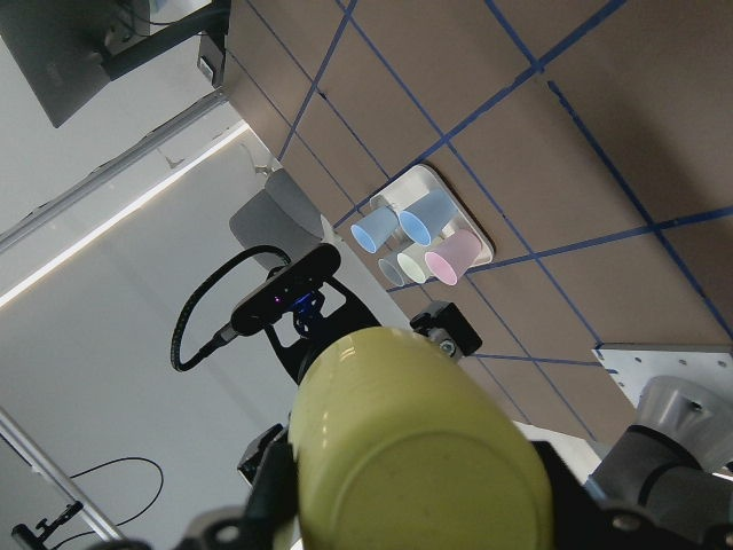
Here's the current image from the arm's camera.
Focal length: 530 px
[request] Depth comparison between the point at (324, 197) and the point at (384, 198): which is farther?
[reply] point at (324, 197)
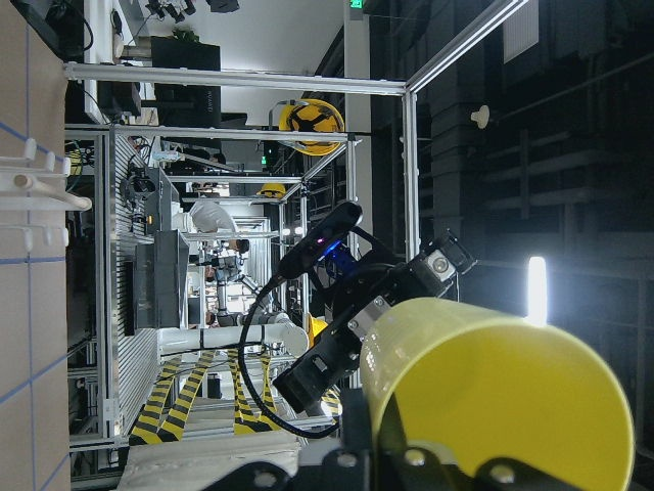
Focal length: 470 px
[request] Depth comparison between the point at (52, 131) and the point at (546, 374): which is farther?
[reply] point at (52, 131)
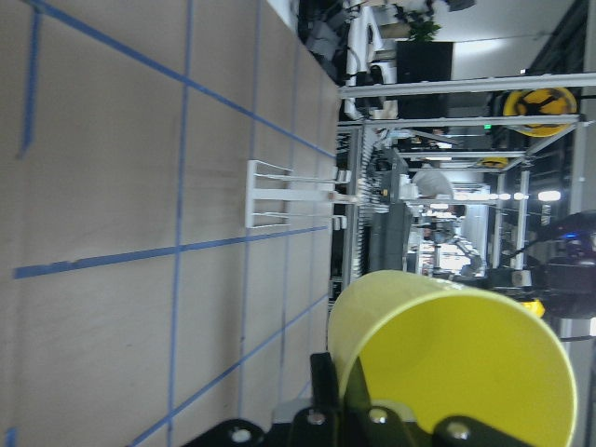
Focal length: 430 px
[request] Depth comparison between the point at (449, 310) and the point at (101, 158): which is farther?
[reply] point at (101, 158)
